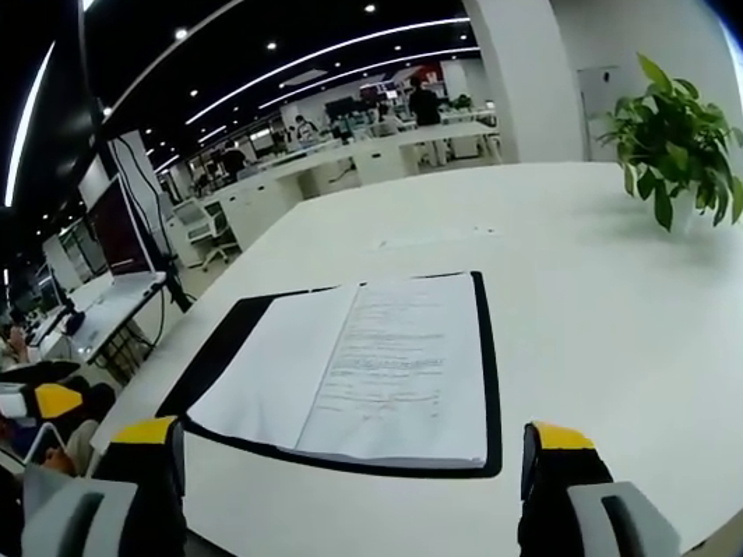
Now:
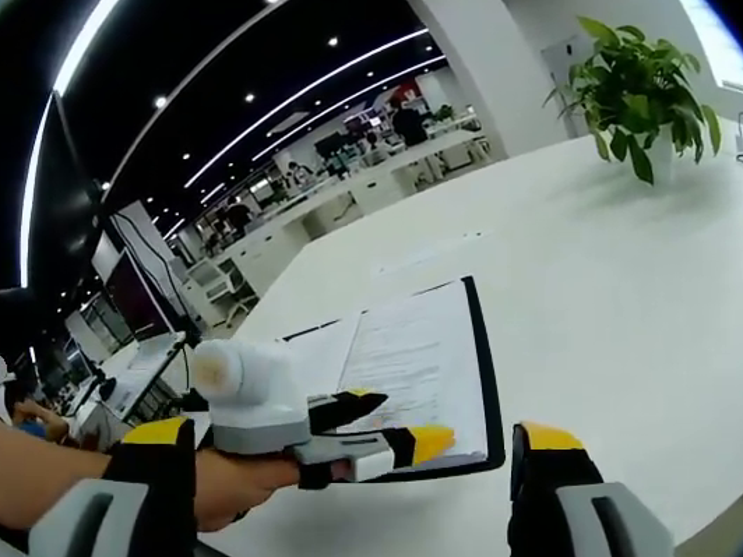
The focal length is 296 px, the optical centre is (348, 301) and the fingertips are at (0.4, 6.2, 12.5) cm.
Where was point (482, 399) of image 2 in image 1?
[484, 404]
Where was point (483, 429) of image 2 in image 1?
[484, 434]
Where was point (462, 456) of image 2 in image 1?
[462, 460]
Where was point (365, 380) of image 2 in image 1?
[359, 360]
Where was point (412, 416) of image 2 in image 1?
[411, 409]
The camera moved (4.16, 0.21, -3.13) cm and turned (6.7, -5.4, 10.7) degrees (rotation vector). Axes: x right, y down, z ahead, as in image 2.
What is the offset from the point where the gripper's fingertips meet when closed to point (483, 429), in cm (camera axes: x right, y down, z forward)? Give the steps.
Match in image 1: (484, 434)
Lens distortion: too large to triangulate
Depth ~ 22.7 cm
Right of the camera ~ 12.1 cm
Down from the camera ~ 11.5 cm
From the fingertips = (right, down, depth) - fingertips = (12.1, 11.5, 22.7) - (0.4, 6.2, 12.5) = (11.7, 5.3, 10.2) cm
If I closed now, would that point be between the fingertips? no
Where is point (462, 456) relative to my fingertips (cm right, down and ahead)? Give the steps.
Match in image 1: (462, 460)
Lens distortion: too large to triangulate
Depth ~ 21.7 cm
Right of the camera ~ 9.9 cm
Down from the camera ~ 13.4 cm
From the fingertips = (right, down, depth) - fingertips = (9.9, 13.4, 21.7) - (0.4, 6.2, 12.5) = (9.5, 7.2, 9.2) cm
If I closed now, would that point be between the fingertips? no
